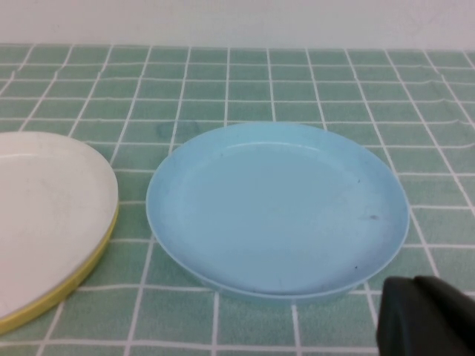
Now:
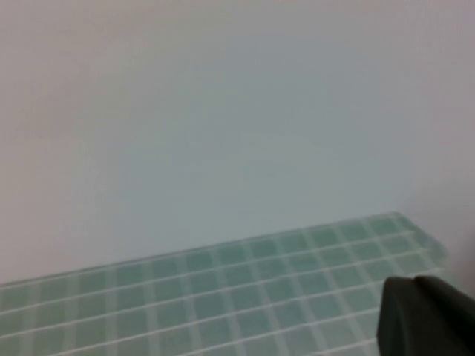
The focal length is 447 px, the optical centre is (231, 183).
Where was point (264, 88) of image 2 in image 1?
out of view
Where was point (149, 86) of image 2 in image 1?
out of view
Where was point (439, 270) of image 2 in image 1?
out of view
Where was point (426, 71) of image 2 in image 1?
out of view
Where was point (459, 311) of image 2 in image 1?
on the gripper
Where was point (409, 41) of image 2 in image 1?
out of view
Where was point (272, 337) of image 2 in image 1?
[384, 124]
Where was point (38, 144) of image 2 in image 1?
out of view
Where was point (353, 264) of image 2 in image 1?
out of view
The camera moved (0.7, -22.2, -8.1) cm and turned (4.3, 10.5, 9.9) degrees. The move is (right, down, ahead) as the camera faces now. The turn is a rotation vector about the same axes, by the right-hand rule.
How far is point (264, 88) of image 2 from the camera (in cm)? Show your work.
Match in image 1: out of view, so can't triangulate
Depth ≈ 50.1 cm
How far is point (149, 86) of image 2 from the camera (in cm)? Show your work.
Match in image 1: out of view, so can't triangulate
Depth ≈ 47.1 cm
